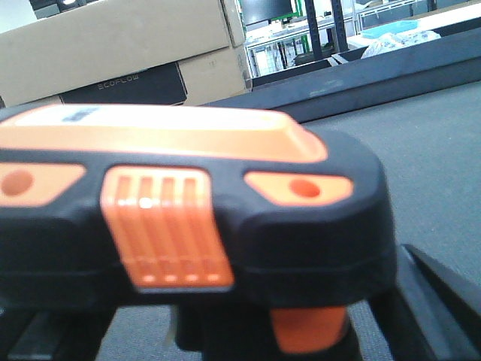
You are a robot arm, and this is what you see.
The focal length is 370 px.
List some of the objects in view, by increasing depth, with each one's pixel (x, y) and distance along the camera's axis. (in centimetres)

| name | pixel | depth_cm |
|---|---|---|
| cardboard box | [95, 43] | 70.2 |
| cardboard box | [223, 73] | 72.6 |

